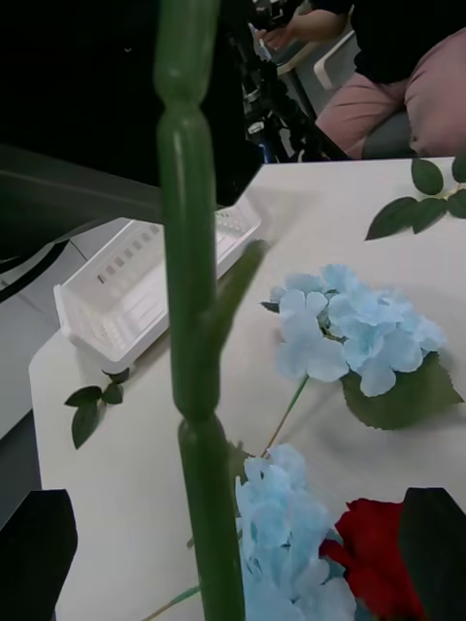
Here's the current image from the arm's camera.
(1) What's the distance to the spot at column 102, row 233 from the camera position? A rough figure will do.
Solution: It's roughly 223 centimetres from the lens.
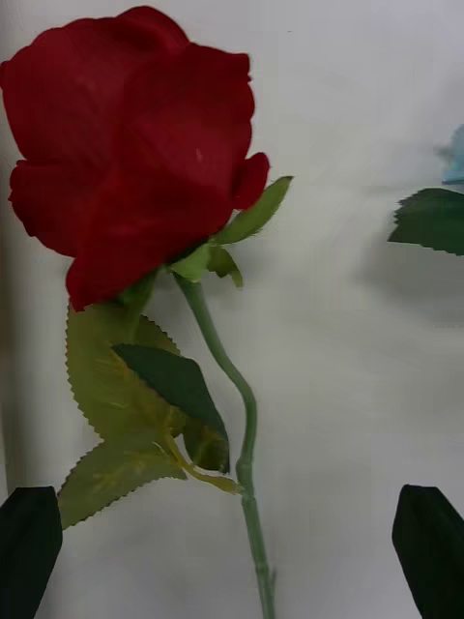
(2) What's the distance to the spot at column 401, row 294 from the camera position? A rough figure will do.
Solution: It's roughly 21 centimetres from the lens.
